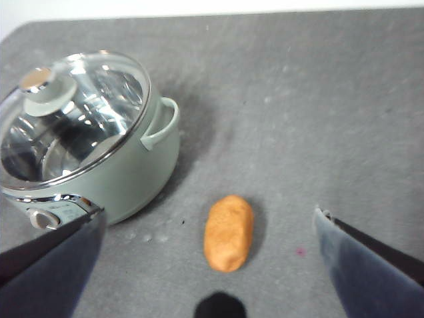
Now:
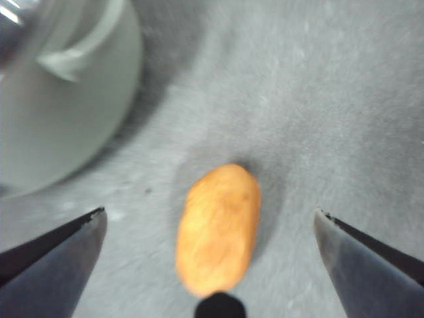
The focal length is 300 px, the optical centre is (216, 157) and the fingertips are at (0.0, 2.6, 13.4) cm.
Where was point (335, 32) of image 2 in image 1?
[290, 128]
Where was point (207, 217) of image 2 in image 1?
[220, 217]
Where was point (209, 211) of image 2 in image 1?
[221, 214]
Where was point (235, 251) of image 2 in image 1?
[238, 234]
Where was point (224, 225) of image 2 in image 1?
[230, 220]
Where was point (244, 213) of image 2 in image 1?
[242, 214]
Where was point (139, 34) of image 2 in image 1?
[179, 133]
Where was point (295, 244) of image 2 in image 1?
[277, 245]
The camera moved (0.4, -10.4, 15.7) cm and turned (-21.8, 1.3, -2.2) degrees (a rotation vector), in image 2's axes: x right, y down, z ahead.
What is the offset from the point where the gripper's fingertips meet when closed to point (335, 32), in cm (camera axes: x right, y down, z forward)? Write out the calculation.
In image 1: (290, 128)
Lens distortion: small
Without the rotation = (290, 128) rotated by (21.8, -1.3, 2.2) degrees = (295, 6)
Disparity in x = 295 − 335 = -40 px
Pixels from centre = 295 − 216 = 79 px
Depth = (focal length × move right − pixels from centre × move ahead) ÷ disparity = (300 × 0.4 − 79 × 15.7) ÷ (-40) = (120 − 1240.3) ÷ (-40) = -1120.3 ÷ (-40) = 28.0 cm
Right of the camera = (x − centre x) × depth ÷ focal length = (335 − 216) × 28.0 ÷ 300 = 11.1 cm
Down from the camera = (y − centre y) × depth ÷ focal length = (32 − 157) × 28.0 ÷ 300 = -11.7 cm
From the fingertips = (right, down, depth) − fingertips = (11.1, -11.7, 28.0) − (0.0, 2.6, 13.4) = (11.1, -14.3, 14.6) cm
Between the fingers? no
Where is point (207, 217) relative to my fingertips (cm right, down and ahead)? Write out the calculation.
In image 1: (220, 217)
Lens distortion: small
Without the rotation = (220, 217) rotated by (21.8, -1.3, 2.2) degrees = (213, 101)
Disparity in y = 101 − 217 = -116 px
Pixels from centre = 101 − 157 = -56 px
Depth = (focal length × move down − pixels from centre × move ahead) ÷ disparity = (300 × (-10.4) − (-56) × 15.7) ÷ (-116) = (-3120 − (-879.2)) ÷ (-116) = -2240.8 ÷ (-116) = 19.3 cm
Right of the camera = (x − centre x) × depth ÷ focal length = (207 − 216) × 19.3 ÷ 300 = -0.6 cm
Down from the camera = (y − centre y) × depth ÷ focal length = (217 − 157) × 19.3 ÷ 300 = 3.9 cm
From the fingertips = (right, down, depth) − fingertips = (-0.6, 3.9, 19.3) − (0.0, 2.6, 13.4) = (-0.6, 1.3, 5.9) cm
Between the fingers? no
